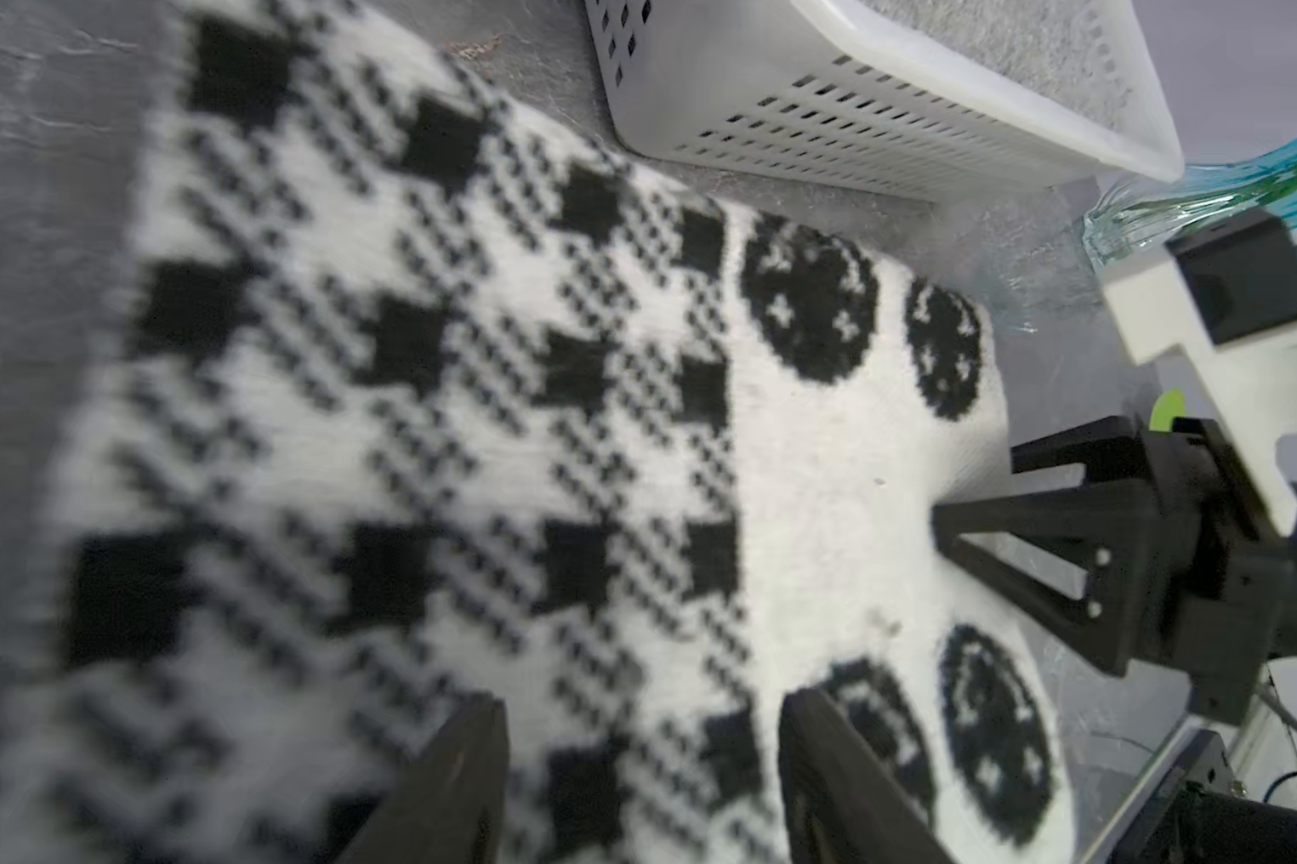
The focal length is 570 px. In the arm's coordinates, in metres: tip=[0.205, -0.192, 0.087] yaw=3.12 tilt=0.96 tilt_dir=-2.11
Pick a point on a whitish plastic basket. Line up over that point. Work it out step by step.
Whitish plastic basket: pixel (755, 71)
Where the gripper would land: (486, 678)
Offset right in the picture ≈ 0.040 m
Offset up in the picture ≈ 0.148 m
Picture right, in the arm's axes = (cos(yaw), sin(yaw)) = (cos(3.12), sin(3.12)) = (-1.000, 0.022)
Picture up, in the arm's axes = (-sin(yaw), cos(yaw)) = (-0.022, -1.000)
Move = offset right × picture right + offset up × picture up = 0.040 × (-1.000, 0.022) + 0.148 × (-0.022, -1.000) = (-0.043, -0.147) m
Target = tip + move = (0.205, -0.192) + (-0.043, -0.147) = (0.162, -0.339) m
Distance to move = √((-0.043)² + (-0.147)²) = 0.153 m
Lined up before moving (within 0.02 m)? 0.153 ≥ 0.02, so no
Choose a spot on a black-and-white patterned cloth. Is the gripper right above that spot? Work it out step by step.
Black-and-white patterned cloth: pixel (511, 422)
Where the gripper would land: (486, 678)
Offset right in the picture ≈ -0.001 m
Offset up in the picture ≈ 0.061 m
Picture right, in the arm's axes = (cos(yaw), sin(yaw)) = (cos(3.12), sin(3.12)) = (-1.000, 0.022)
Picture up, in the arm's axes = (-sin(yaw), cos(yaw)) = (-0.022, -1.000)
Move = offset right × picture right + offset up × picture up = -0.001 × (-1.000, 0.022) + 0.061 × (-0.022, -1.000) = (0.000, -0.061) m
Target = tip + move = (0.205, -0.192) + (0.000, -0.061) = (0.205, -0.253) m
Distance to move = √(0.000² + (-0.061)²) = 0.061 m
Lined up (within 0.02 m)? 0.061 ≥ 0.02, so no
